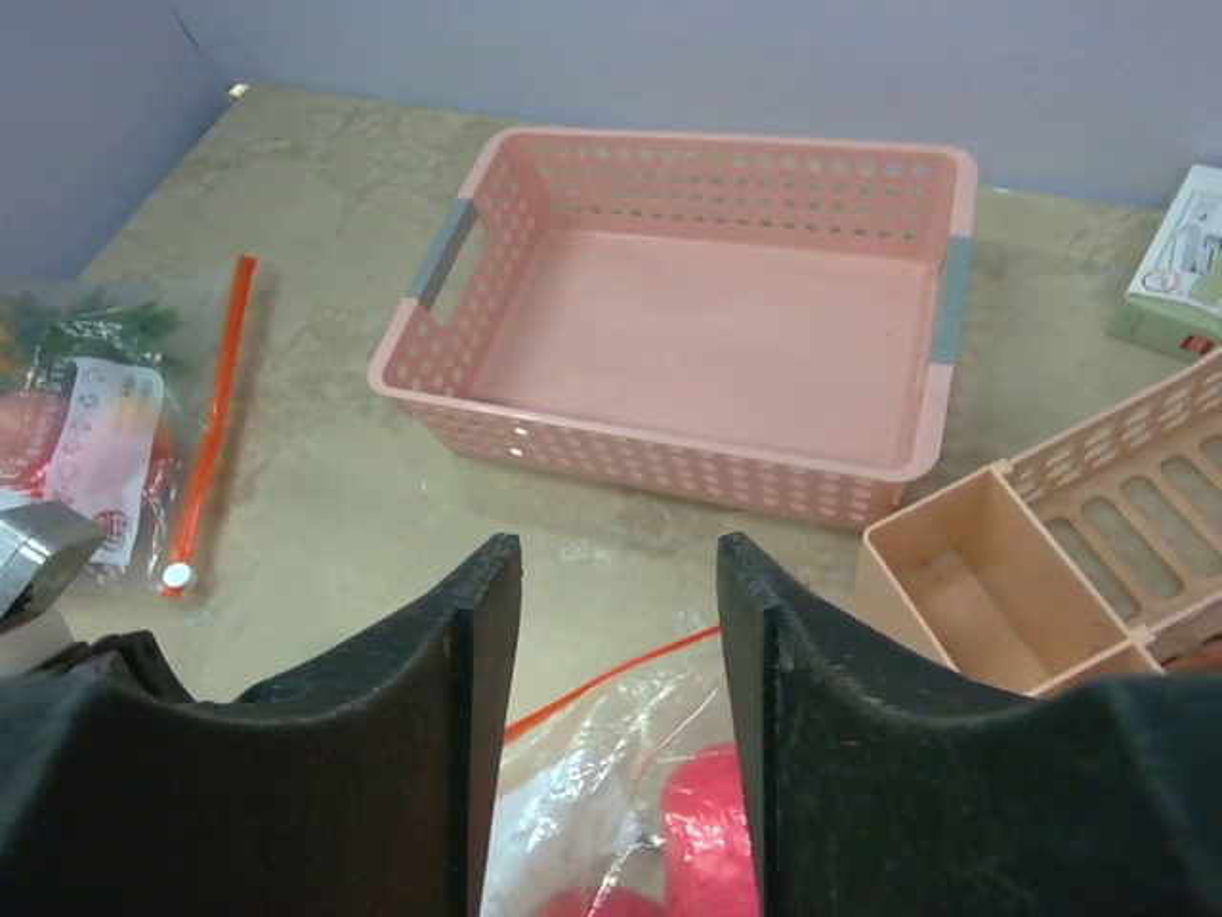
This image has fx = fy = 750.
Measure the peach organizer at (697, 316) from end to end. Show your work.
Real size ≈ 29.5 cm
Opposite edges: (429, 256), (957, 348)
Size in pixels = √((957 − 429)² + (348 − 256)²) = 536 px
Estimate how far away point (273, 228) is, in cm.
62.1
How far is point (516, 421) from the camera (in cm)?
39.2
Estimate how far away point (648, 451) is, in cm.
38.0
